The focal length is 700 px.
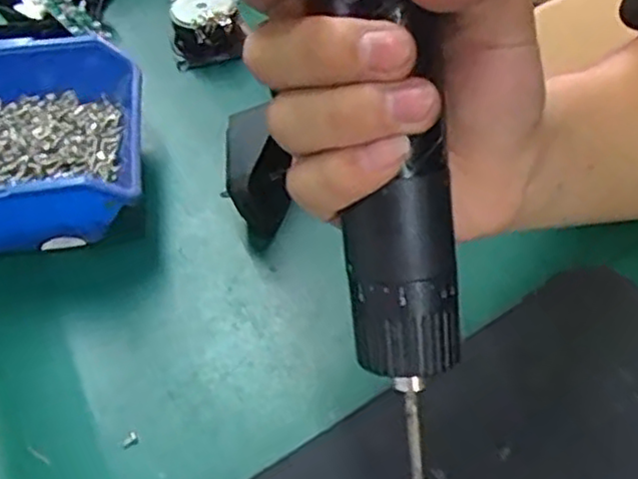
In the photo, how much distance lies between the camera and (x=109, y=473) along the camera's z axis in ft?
0.97

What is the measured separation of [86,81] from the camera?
0.39 metres

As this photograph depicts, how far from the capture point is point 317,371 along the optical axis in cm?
31.8

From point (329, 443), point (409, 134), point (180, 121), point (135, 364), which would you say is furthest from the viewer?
point (180, 121)

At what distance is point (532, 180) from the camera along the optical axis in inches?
9.62

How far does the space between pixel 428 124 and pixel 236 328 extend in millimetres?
177

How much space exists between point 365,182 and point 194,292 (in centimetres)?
17.5

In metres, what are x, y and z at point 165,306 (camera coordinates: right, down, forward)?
(-0.075, 0.032, 0.343)

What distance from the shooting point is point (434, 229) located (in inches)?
8.21

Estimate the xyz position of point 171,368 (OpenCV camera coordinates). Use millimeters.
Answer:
(-68, 59, 324)

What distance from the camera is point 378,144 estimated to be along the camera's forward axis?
0.19 meters

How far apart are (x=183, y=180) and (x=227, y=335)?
10.3 centimetres

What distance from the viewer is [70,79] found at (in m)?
0.39

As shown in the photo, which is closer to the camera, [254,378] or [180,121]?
[254,378]

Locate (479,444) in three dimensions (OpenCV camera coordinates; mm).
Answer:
(66, 83, 292)

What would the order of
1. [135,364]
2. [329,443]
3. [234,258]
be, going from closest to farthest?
[329,443] → [135,364] → [234,258]

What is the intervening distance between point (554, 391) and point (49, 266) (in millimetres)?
253

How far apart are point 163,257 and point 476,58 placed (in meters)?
0.21

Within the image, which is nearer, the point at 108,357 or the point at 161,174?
the point at 108,357

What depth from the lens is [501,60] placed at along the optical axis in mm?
209

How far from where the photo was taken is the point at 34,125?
1.219 ft

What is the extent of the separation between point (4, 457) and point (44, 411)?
0.079 feet

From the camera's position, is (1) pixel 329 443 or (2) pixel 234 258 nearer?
(1) pixel 329 443
